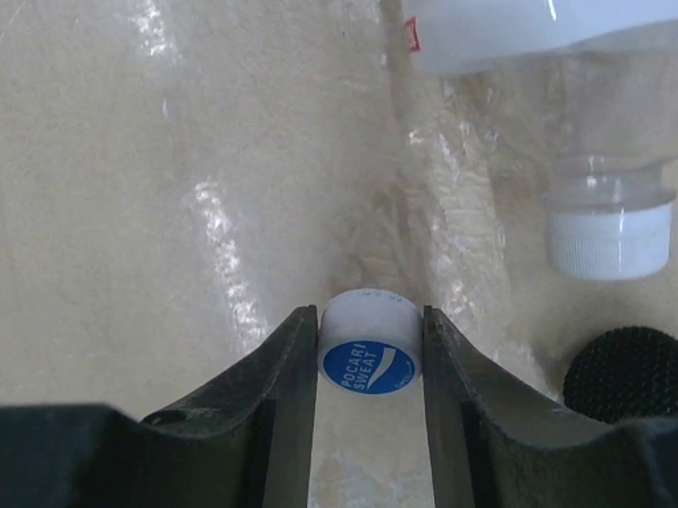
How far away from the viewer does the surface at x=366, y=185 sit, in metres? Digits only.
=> 0.167
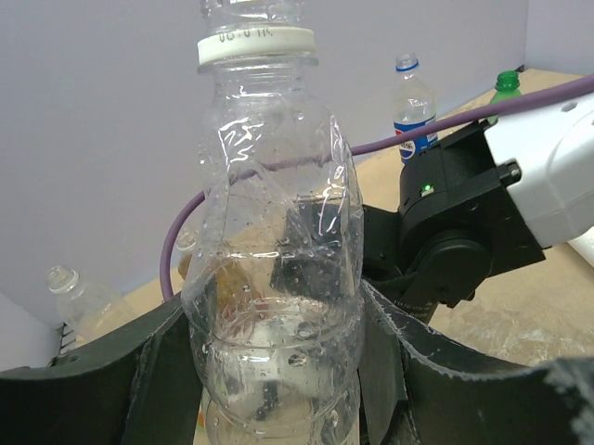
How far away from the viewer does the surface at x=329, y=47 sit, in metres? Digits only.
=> 0.651
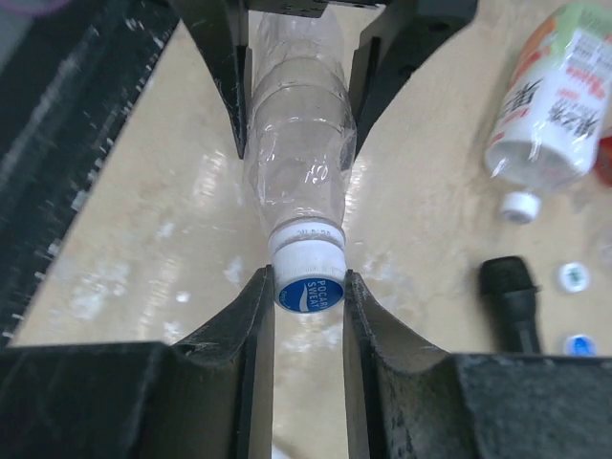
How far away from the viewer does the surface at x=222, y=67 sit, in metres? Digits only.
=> 0.162
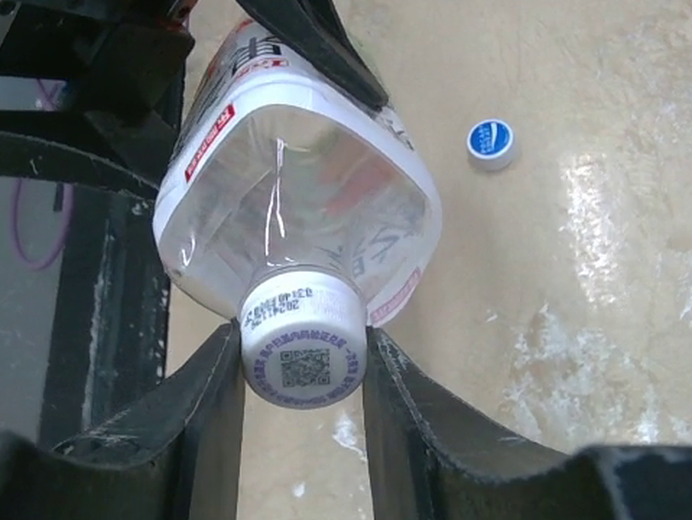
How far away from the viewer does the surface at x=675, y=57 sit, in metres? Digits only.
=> 0.365
